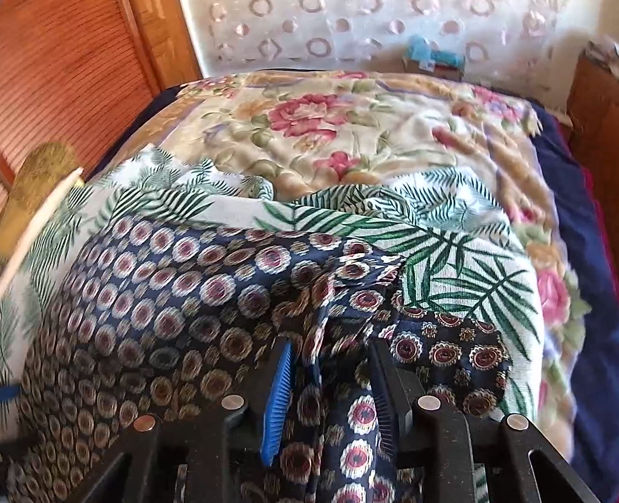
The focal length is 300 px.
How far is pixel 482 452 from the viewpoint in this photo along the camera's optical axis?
55 millimetres

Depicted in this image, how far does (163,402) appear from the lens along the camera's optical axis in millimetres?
135

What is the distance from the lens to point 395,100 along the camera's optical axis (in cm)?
78.7

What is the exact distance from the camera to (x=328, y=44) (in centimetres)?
148.8

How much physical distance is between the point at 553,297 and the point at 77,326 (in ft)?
2.06

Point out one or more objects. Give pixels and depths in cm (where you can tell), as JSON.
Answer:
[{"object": "slatted wooden door", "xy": [42, 62]}, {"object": "floral blanket", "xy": [333, 135], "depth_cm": 70.1}, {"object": "garment", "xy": [163, 304], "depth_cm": 15.6}]

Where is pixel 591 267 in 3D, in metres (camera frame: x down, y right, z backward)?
(0.021, 0.546, -0.395)

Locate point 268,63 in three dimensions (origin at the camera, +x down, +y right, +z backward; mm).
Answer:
(-1235, -290, -1692)

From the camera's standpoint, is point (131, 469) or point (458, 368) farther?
point (458, 368)

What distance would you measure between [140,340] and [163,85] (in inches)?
48.66

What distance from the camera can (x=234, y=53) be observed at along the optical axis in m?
1.68

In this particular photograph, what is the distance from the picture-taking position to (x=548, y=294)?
1.304 feet

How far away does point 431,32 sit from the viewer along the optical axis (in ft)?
4.02

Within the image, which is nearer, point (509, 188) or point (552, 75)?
point (509, 188)

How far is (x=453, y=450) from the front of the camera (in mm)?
52

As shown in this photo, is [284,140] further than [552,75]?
No

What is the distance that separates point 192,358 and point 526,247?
1.851 feet

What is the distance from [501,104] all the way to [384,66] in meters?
0.96
